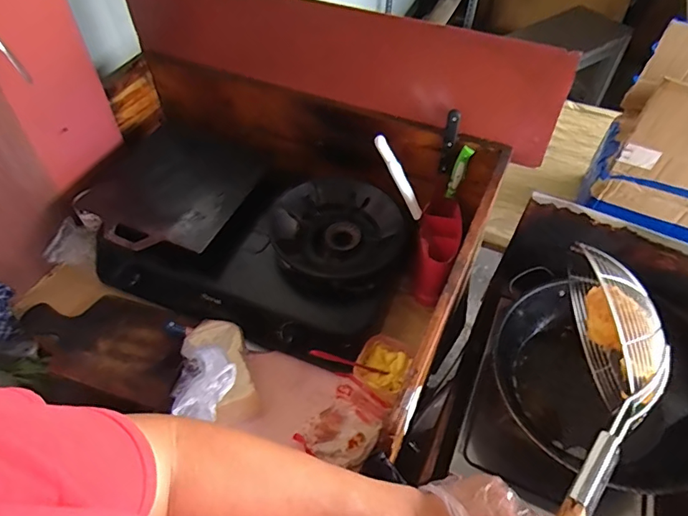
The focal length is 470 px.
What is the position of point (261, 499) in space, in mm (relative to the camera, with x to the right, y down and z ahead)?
(-68, 199, 390)

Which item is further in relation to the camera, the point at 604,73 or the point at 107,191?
the point at 604,73

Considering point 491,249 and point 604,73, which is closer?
point 491,249

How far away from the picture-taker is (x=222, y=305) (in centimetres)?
88.7

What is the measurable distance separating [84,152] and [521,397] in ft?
3.219

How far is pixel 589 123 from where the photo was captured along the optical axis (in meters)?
1.366

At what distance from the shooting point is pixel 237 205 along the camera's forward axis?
92.6cm

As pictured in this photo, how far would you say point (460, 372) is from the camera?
33.53 inches

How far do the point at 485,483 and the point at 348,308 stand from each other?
17.99 inches

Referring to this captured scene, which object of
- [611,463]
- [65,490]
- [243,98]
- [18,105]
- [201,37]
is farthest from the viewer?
[201,37]

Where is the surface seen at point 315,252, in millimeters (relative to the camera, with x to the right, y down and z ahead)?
(-58, -11, 960)

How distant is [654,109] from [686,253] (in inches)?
10.42

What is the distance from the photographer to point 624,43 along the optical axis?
2.327 meters

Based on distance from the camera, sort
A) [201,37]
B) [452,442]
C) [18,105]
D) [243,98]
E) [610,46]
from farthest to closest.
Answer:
[610,46], [201,37], [243,98], [18,105], [452,442]

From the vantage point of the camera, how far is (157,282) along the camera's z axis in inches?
36.37

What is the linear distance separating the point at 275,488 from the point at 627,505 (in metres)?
0.566

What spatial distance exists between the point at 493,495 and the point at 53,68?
97.1 cm

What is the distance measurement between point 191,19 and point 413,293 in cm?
84.0

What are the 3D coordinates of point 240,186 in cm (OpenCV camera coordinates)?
(-21.1, -14.6, 96.6)

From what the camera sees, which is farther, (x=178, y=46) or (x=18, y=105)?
(x=178, y=46)

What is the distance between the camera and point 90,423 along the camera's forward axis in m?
0.323

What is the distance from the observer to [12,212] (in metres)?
0.930

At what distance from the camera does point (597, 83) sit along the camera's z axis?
244.4 centimetres
